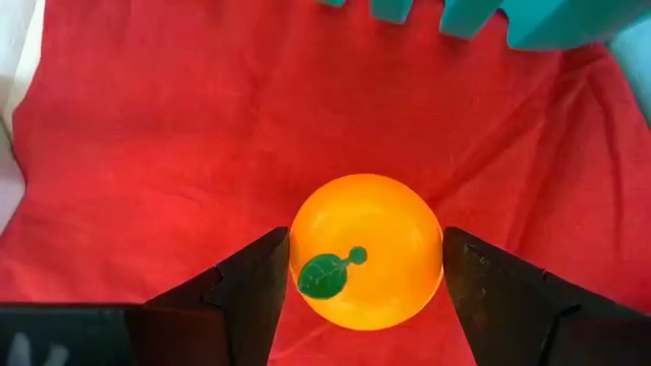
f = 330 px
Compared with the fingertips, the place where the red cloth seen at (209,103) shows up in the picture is higher.
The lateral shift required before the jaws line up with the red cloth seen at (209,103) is 62 millimeters to the left.
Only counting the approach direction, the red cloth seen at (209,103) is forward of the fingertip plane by 49 millimeters.
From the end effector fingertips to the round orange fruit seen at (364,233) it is 15 millimeters.
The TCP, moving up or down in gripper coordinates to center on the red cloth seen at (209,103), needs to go 41 millimeters up.
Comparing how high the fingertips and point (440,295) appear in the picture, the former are higher.
